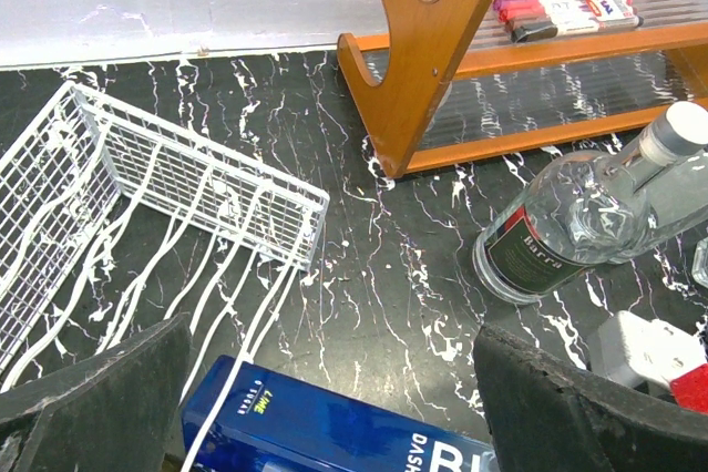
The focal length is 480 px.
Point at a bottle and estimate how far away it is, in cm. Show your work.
Position in the image: (574, 218)
Edges: (564, 155), (629, 243)
Apparent span = sqrt((629 - 564)**2 + (243 - 155)**2) = 109 px
Physical span ~ 8.6 cm
Distance from the camera = focal length * physical span / apparent span = 480 * 8.6 / 109 = 37.9 cm
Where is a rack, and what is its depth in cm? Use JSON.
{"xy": [698, 61], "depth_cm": 63.9}
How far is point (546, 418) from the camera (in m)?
0.098
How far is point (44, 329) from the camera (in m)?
0.407
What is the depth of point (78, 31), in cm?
50.4
